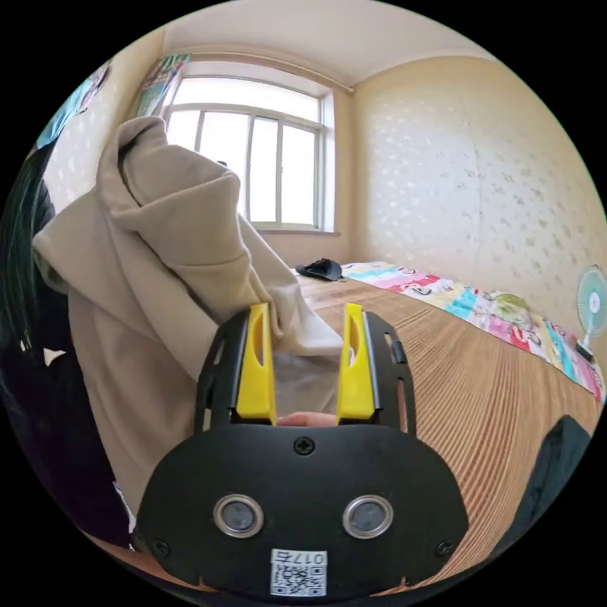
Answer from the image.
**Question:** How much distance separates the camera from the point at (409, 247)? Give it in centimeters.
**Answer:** 147.8 cm

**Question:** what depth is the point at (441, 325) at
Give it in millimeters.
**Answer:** 511 mm

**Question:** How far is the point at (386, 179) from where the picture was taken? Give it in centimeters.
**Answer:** 144.7 cm

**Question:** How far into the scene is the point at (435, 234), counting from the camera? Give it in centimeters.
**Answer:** 121.9 cm

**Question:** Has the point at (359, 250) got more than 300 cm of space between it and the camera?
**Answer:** no

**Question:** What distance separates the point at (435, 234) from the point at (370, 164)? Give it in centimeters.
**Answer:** 110.3 cm

